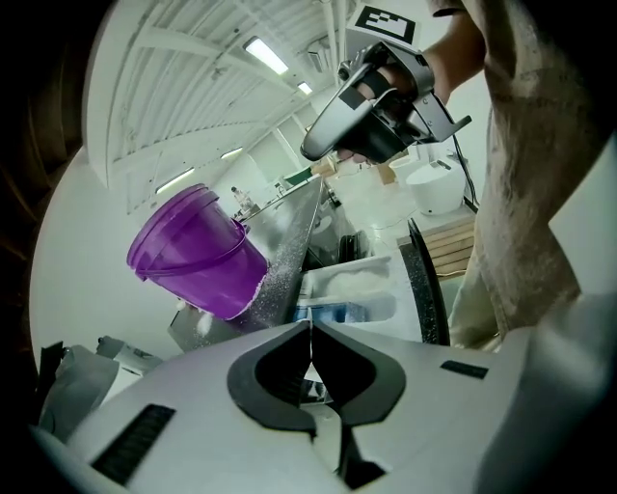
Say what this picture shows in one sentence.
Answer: A wide-angle gripper camera view shows a person holding a handheld device in a white workspace with a purple bucket and a metal surface.
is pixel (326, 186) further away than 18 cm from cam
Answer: Yes.
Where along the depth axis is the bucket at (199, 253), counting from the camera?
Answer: About 14.5 cm.
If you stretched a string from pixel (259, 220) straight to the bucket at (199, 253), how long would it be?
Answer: About 40.5 cm.
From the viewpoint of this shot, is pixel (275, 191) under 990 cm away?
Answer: Yes.
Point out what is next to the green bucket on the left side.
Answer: The bucket on the left is purple, not green, and it is next to a metal surface.
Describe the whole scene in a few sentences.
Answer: A fisheye view from a gripper shows a workspace with a purple bucket beside a metal surface and a white tub nearby. A person wearing a stained, light brown garment stands on the right, holding a grey and black handheld device with a black-and-white marker. Long ceiling lights shine above the white-walled room.
